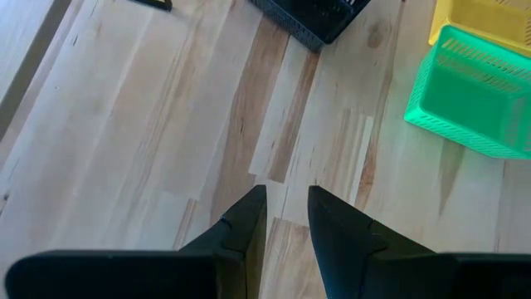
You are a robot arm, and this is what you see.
the green basket at (469, 105) along-axis offset from the fingertips - 253 mm.
the black basket at (314, 20) along-axis offset from the fingertips - 294 mm.
the green basket at (469, 105) lateral offset from the fingertips - 253 mm right.
Gripper-view vertical move to the black basket at (314, 20) - Up.
the black basket at (314, 20) lateral side vs the fingertips - Right.
